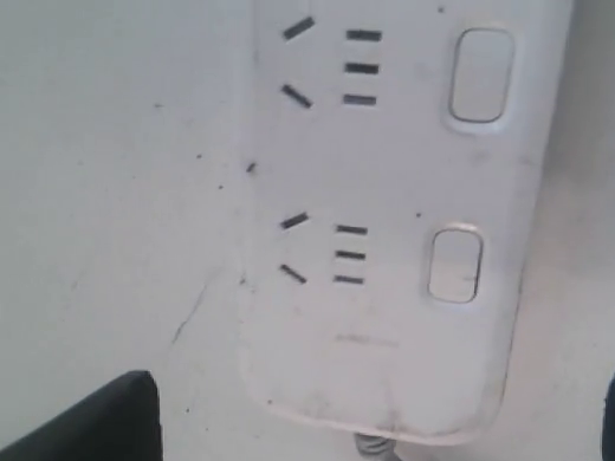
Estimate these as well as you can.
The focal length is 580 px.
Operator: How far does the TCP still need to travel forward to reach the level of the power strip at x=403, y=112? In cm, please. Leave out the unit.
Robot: 2.7
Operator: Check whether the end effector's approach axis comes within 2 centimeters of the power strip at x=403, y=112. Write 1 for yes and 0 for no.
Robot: 0
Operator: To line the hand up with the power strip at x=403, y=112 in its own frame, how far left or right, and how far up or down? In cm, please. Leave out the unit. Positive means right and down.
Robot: 0.4, -5.7
